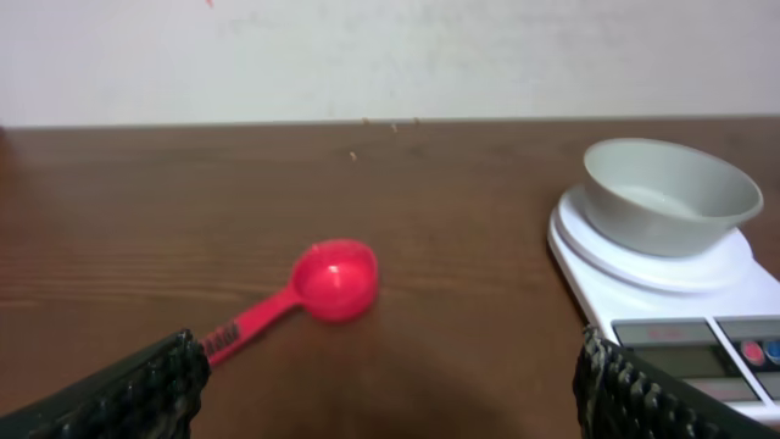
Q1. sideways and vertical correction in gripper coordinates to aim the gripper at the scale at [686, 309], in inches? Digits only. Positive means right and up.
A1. +8, -4

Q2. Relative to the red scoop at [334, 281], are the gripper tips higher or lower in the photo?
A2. lower

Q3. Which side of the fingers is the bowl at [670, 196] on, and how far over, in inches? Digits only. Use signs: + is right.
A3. +10

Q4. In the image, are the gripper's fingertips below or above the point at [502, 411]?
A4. above

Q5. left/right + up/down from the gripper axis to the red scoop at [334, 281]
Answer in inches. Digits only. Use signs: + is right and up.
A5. -2, -4

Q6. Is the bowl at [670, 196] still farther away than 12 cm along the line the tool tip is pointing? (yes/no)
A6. yes

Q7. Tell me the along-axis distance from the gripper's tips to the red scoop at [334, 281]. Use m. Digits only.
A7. 0.19

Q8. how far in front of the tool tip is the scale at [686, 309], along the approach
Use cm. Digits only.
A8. 15

